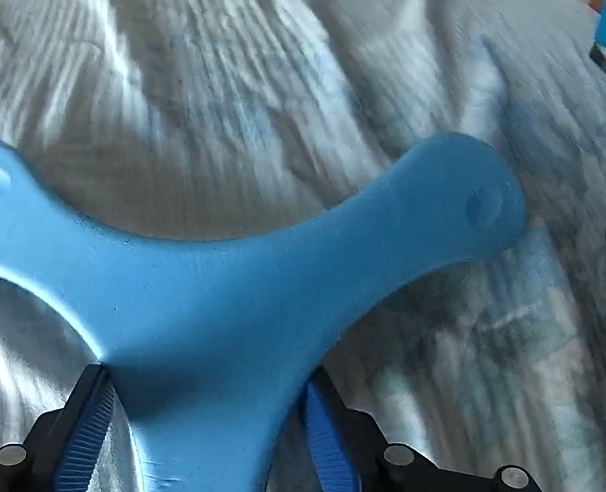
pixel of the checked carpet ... not visible
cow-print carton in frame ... false
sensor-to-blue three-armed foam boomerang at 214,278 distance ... 12cm
